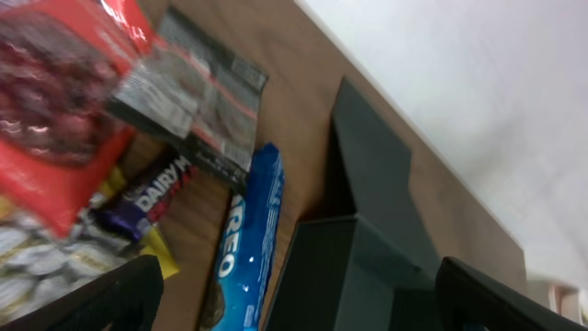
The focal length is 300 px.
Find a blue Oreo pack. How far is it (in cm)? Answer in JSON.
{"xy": [233, 304], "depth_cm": 21.7}
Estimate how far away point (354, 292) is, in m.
0.36
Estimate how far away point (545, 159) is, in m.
0.58
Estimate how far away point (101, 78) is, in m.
0.18
